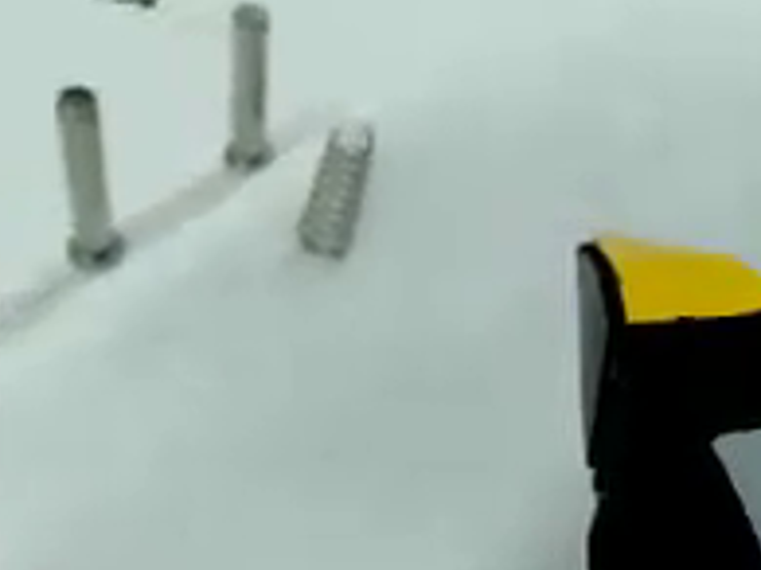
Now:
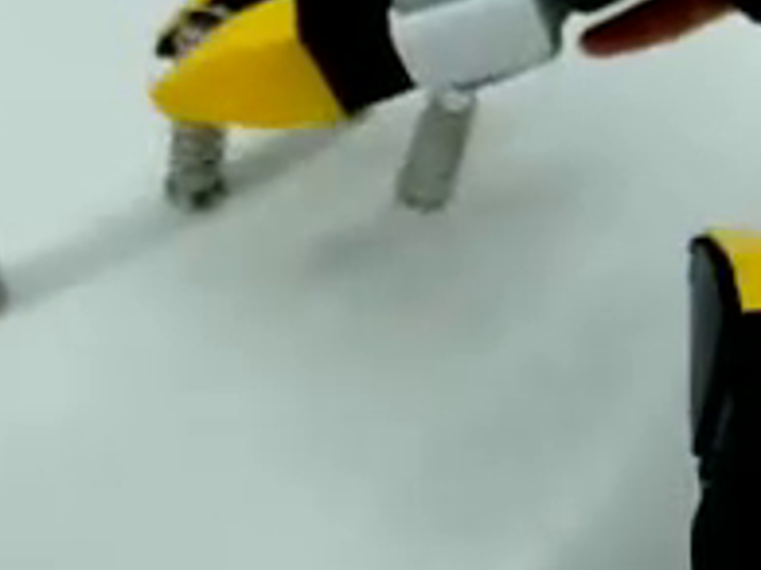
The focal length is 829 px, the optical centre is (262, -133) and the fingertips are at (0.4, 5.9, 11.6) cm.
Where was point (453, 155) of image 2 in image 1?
[353, 198]
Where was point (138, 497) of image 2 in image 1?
[65, 552]
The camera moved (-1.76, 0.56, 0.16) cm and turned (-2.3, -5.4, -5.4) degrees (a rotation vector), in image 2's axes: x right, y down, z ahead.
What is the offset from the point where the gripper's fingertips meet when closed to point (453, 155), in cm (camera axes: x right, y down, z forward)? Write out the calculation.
Same point in image 1: (353, 198)
Lens distortion: too large to triangulate
Estimated depth: about 23.7 cm
Right of the camera: about 5.8 cm
Down from the camera: about 8.8 cm
From the fingertips = (right, down, depth) - fingertips = (5.8, 8.8, 23.7) - (0.4, 5.9, 11.6) = (5.4, 2.9, 12.1) cm
Between the fingers? no
